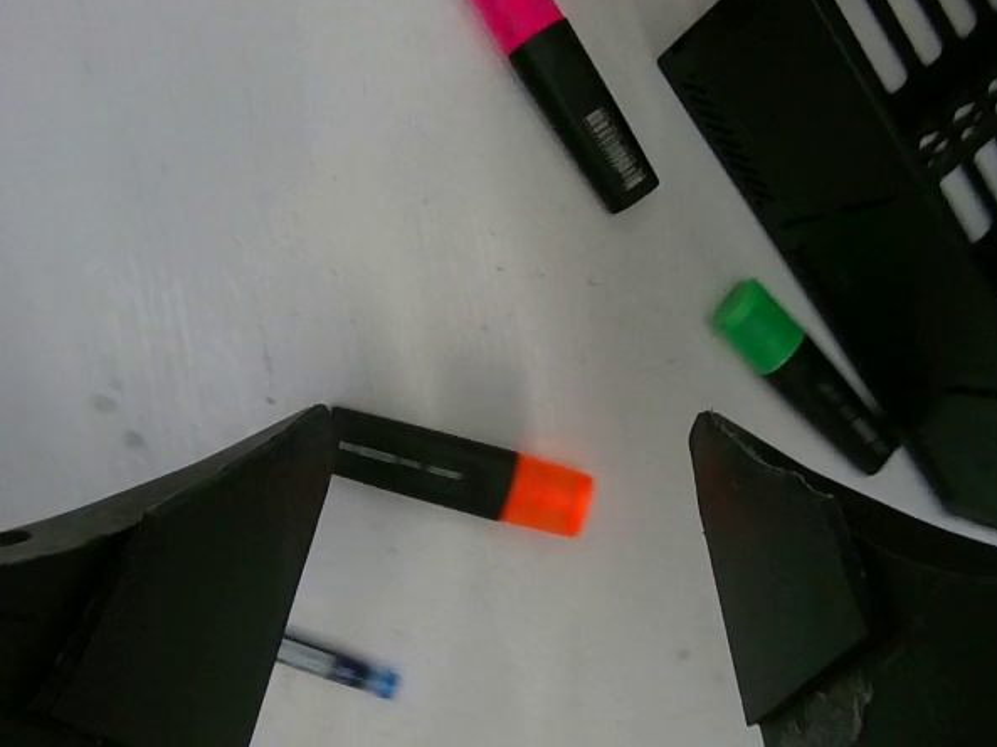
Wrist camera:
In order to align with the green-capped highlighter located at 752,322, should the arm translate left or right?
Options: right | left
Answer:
right
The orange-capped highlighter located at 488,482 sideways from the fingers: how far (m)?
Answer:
left by 0.013 m
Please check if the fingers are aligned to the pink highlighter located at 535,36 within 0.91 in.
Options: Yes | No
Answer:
Yes
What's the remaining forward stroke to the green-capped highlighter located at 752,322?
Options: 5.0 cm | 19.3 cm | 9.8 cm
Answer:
9.8 cm
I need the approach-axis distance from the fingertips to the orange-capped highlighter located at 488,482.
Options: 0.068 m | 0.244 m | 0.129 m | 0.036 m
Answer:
0.036 m
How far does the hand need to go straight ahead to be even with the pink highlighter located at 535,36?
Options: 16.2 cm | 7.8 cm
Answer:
16.2 cm
